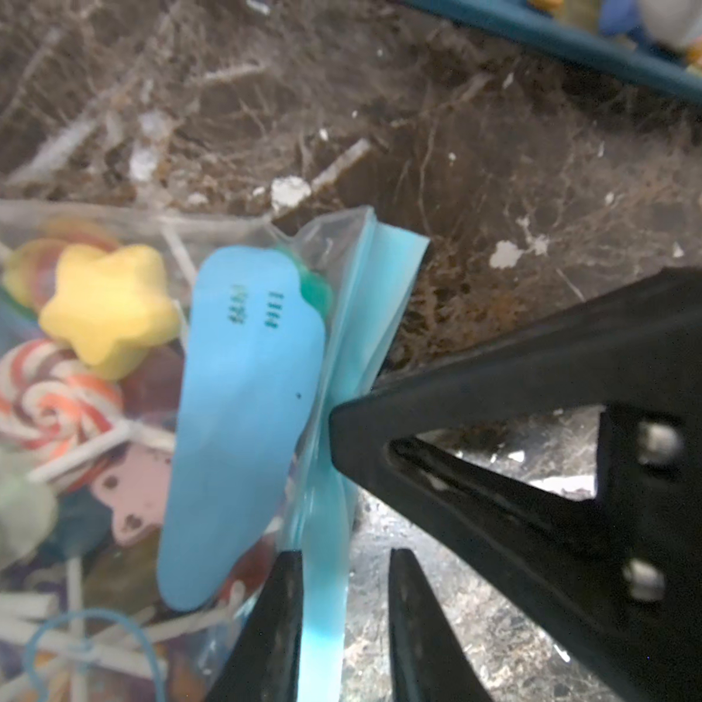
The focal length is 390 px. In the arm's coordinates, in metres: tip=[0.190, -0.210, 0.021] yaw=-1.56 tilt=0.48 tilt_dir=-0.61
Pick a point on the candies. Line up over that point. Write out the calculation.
Candies: pixel (104, 309)
Going straight down, the gripper lands at: (331, 549)
Error right in the image ≈ -0.048 m
Error up in the image ≈ 0.060 m
Image right, in the arm's axes = (cos(yaw), sin(yaw)) = (cos(-1.56), sin(-1.56)) = (0.011, -1.000)
Image up, in the arm's axes = (-sin(yaw), cos(yaw)) = (1.000, 0.011)
Move = error right · image right + error up · image up = -0.048 · (0.011, -1.000) + 0.060 · (1.000, 0.011) = (0.059, 0.049) m
Goal = tip + move = (0.190, -0.210) + (0.059, 0.049) = (0.249, -0.161) m
Length of the move = √(0.059² + 0.049²) = 0.077 m
Lined up already (within 0.02 m)? 0.077 ≥ 0.02, so no
